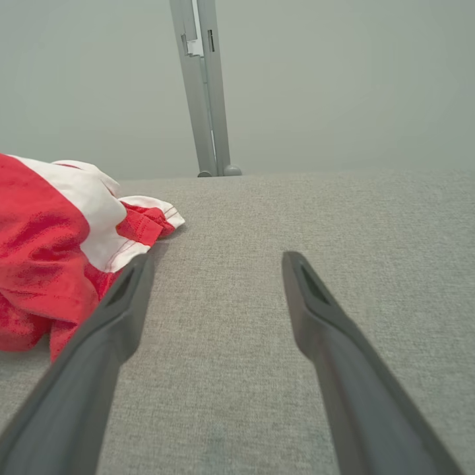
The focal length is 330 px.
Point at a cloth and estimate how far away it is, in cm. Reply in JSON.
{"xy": [24, 251], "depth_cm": 17.9}
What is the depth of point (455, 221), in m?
0.27
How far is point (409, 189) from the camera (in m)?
0.33
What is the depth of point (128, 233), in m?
0.26
